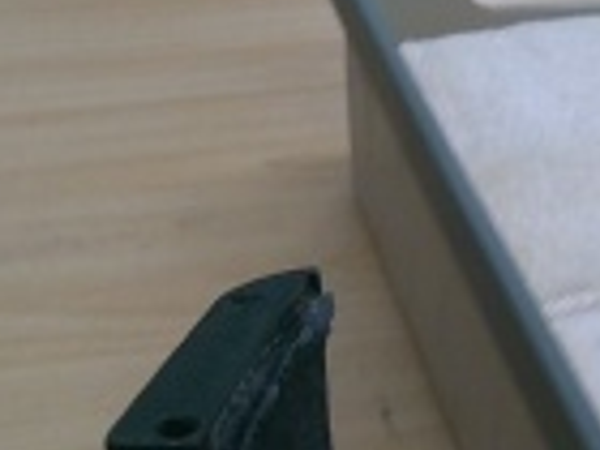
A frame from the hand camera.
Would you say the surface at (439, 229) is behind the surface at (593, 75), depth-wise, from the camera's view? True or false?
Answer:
false
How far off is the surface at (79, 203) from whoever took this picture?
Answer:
roughly 32.2 centimetres
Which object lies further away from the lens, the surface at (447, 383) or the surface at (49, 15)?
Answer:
the surface at (49, 15)
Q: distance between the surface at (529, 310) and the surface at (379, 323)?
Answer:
roughly 12.2 centimetres
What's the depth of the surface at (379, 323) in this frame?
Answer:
roughly 27.8 centimetres
